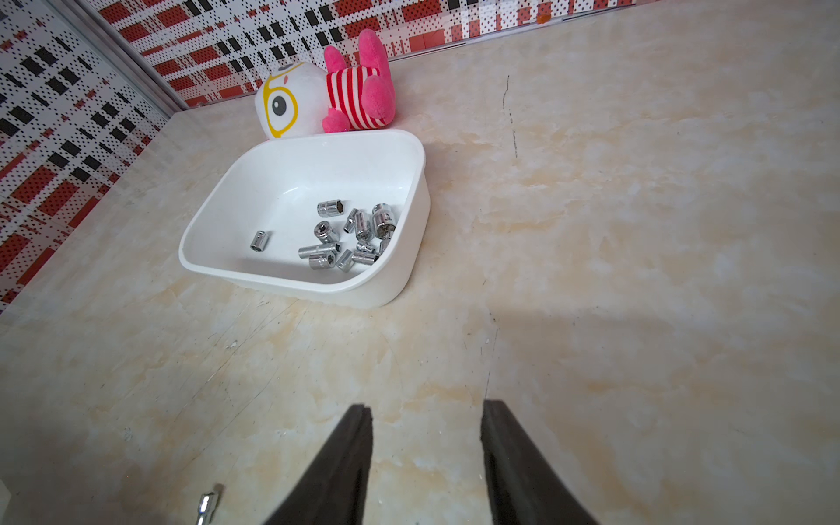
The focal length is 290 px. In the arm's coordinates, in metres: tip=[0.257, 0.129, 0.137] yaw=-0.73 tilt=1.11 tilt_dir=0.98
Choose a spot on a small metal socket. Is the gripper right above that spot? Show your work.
Small metal socket: at (330, 208)
Spot straight below the gripper: (477, 457)
Gap right in the image ≈ -0.140 m
Gap up in the image ≈ 0.227 m
Image right, in the arm's axes = (cos(yaw), sin(yaw)) = (cos(-0.73), sin(-0.73)) = (0.745, -0.667)
Image up, in the arm's axes = (-sin(yaw), cos(yaw)) = (0.667, 0.745)
Move = gap right × image right + gap up × image up = -0.140 × (0.745, -0.667) + 0.227 × (0.667, 0.745) = (0.047, 0.262) m
New position = tip + move = (0.257, 0.129) + (0.047, 0.262) = (0.304, 0.391) m
Length of the move = √(0.047² + 0.262²) = 0.266 m
Lined up (within 0.02 m)? 0.266 ≥ 0.02, so no
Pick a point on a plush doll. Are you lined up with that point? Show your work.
Plush doll: at (310, 101)
Spot straight below the gripper: (477, 457)
Gap right in the image ≈ -0.162 m
Gap up in the image ≈ 0.355 m
Image right, in the arm's axes = (cos(yaw), sin(yaw)) = (cos(-0.73), sin(-0.73)) = (0.745, -0.667)
Image up, in the arm's axes = (-sin(yaw), cos(yaw)) = (0.667, 0.745)
Move = gap right × image right + gap up × image up = -0.162 × (0.745, -0.667) + 0.355 × (0.667, 0.745) = (0.116, 0.373) m
New position = tip + move = (0.257, 0.129) + (0.116, 0.373) = (0.373, 0.502) m
Length of the move = √(0.116² + 0.373²) = 0.391 m
Lined up (within 0.02 m)? 0.391 ≥ 0.02, so no
